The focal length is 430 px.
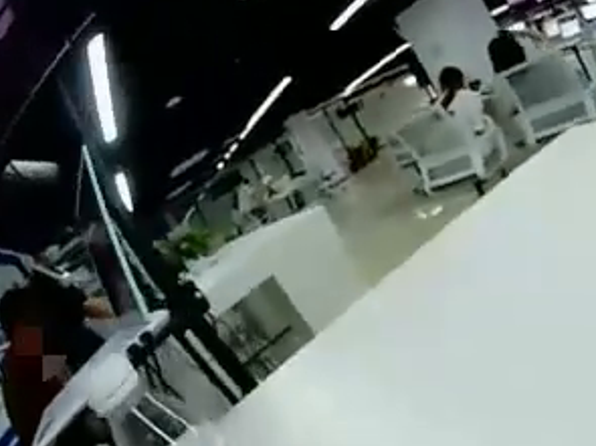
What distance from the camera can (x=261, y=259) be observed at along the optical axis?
188.9 centimetres

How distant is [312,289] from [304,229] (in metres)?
0.280

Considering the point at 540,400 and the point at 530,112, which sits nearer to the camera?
the point at 540,400

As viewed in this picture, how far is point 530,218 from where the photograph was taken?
1.609 feet

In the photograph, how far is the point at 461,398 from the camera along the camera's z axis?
0.275 m

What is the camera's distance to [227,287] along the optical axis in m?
1.829

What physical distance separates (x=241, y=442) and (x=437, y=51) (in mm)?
5471

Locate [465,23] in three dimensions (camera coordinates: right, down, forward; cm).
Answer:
(197.1, -268.5, 479.8)

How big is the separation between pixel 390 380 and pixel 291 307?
1.612 m

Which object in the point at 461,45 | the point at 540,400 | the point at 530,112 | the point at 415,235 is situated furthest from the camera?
the point at 461,45

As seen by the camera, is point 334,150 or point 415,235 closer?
point 415,235

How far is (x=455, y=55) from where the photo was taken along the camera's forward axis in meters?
4.891

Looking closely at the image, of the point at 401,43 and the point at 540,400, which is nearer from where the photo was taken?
the point at 540,400

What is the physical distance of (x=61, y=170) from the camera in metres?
1.529

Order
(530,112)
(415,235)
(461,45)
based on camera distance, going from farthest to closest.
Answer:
(461,45), (415,235), (530,112)

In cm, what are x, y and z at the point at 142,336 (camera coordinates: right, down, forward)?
(-19.9, 13.0, 49.4)

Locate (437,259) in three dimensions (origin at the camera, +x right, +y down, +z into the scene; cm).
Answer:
(18.9, 4.8, 55.5)

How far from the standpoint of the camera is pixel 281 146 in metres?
5.233

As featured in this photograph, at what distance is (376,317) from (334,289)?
1486 millimetres

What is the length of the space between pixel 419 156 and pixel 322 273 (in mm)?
1313

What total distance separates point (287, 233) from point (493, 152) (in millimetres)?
1515

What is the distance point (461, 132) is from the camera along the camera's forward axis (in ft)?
8.112

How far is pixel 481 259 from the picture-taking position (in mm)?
469
